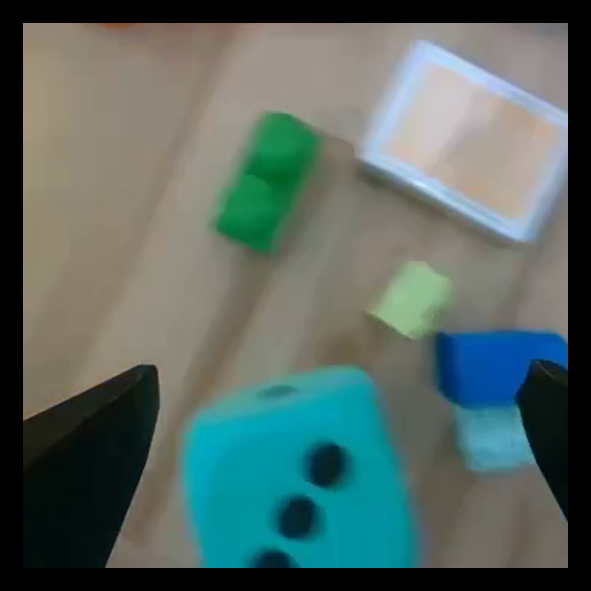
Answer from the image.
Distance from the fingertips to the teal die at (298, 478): 8.1 centimetres.
